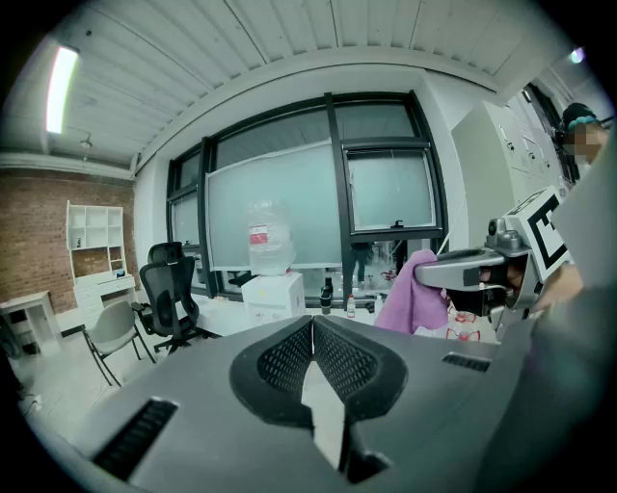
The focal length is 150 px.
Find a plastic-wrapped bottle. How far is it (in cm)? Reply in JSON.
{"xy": [271, 246], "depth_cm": 76.4}
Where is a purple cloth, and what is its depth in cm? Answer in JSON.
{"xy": [412, 305], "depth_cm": 16.2}
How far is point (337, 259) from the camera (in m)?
1.325
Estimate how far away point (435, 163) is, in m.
0.954
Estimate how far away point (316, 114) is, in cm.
129.3
